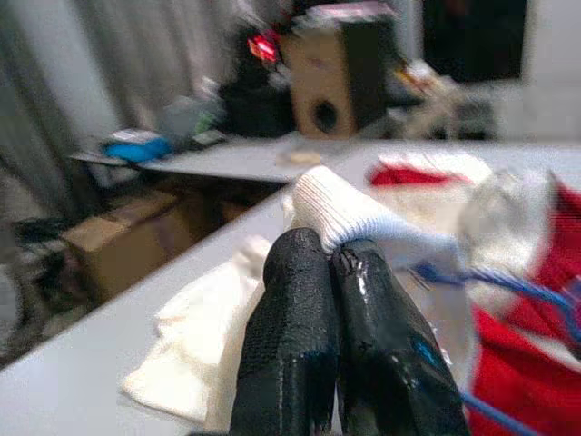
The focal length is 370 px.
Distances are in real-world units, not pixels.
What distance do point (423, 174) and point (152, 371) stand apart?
59.0 centimetres

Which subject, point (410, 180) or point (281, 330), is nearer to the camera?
point (281, 330)

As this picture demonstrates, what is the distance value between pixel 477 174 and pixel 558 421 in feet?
1.64

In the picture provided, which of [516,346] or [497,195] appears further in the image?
[497,195]

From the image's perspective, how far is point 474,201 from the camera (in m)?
0.52

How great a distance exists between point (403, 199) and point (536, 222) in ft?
0.79

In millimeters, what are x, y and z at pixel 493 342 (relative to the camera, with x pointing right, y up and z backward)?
(199, -123, -372)

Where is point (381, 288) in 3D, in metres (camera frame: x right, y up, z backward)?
(0.016, -0.013, -0.069)

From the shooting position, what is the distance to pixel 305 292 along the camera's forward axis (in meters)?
0.07

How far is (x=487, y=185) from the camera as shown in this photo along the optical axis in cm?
52.8

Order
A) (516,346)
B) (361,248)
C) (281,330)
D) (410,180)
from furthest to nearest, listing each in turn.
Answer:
1. (410,180)
2. (516,346)
3. (361,248)
4. (281,330)

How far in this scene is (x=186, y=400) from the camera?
1.349 feet

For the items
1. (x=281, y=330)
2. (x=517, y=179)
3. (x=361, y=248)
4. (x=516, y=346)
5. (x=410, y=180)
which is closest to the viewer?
(x=281, y=330)

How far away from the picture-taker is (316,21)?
104.8cm

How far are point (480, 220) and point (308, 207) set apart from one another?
48.0 cm

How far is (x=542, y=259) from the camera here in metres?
0.45

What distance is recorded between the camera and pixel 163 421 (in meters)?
0.40

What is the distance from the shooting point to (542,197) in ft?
1.56

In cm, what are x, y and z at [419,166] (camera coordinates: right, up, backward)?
(28.1, 12.0, -83.4)

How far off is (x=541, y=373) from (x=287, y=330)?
1.275ft

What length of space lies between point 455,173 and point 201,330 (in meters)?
0.55

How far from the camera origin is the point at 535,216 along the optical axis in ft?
1.56

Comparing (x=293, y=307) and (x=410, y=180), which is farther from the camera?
(x=410, y=180)
